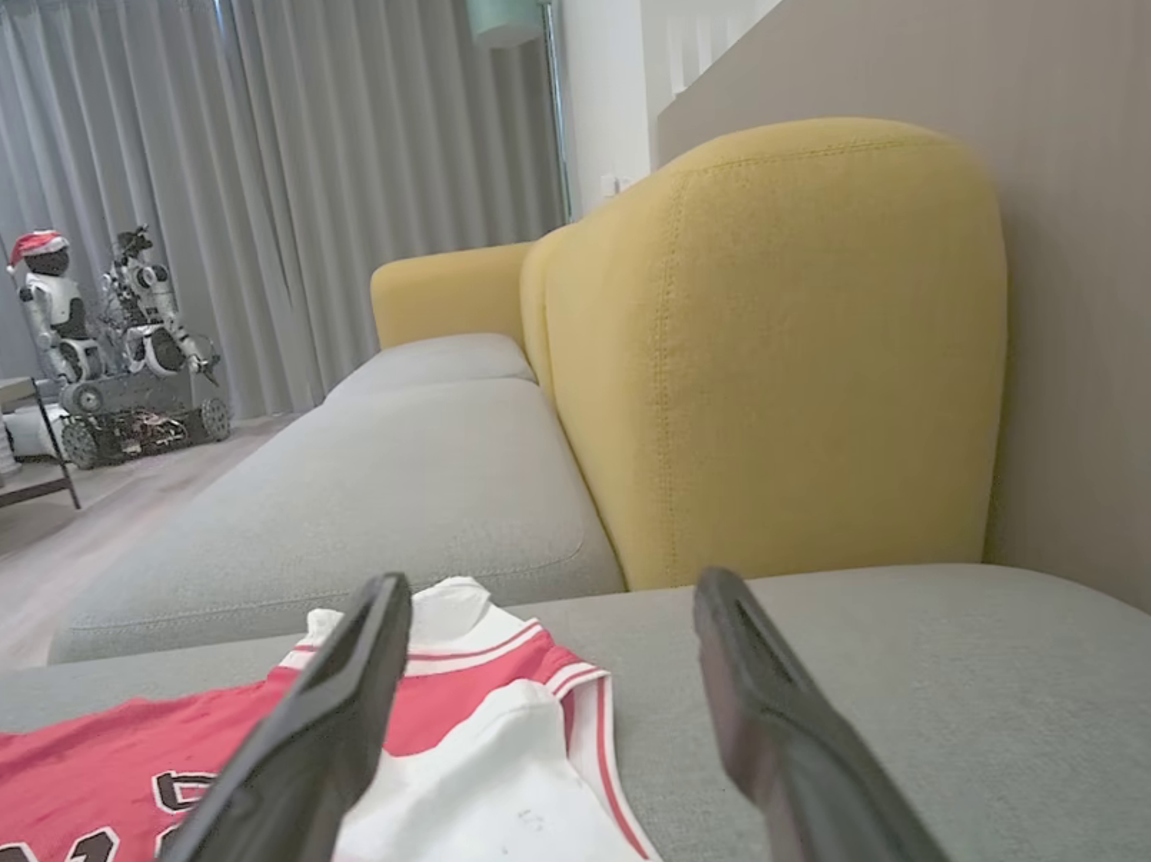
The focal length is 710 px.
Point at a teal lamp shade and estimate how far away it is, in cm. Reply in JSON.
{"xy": [506, 6], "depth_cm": 273.1}
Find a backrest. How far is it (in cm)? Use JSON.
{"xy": [767, 328], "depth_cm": 53.2}
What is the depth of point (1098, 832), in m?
0.26
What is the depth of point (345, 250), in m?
3.49
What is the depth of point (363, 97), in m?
3.28
